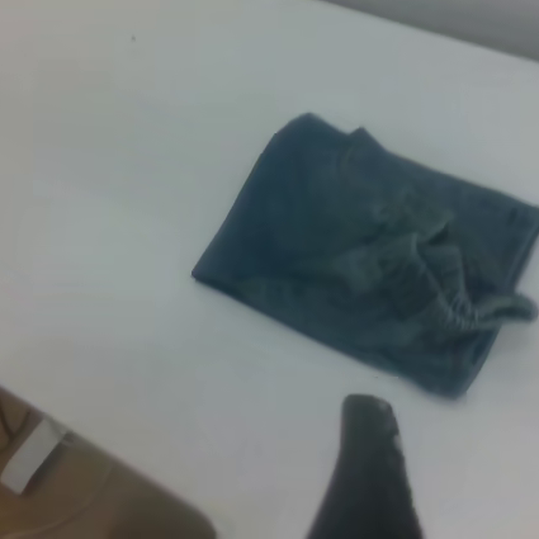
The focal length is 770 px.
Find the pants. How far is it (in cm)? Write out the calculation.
Pixel: (364, 246)
Edges: (241, 190), (531, 321)
Span in the image = √((531 − 241)² + (321 − 190)²) = 318 px
Physical span ≈ 29.1 cm
Depth = focal length × physical span / span in the image = 770 × 29.1 / 318 = 70.5 cm
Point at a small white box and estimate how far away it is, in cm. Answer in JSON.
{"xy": [32, 454], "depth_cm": 162.5}
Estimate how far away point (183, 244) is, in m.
0.748
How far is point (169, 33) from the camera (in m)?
0.941
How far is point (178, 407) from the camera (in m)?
0.646
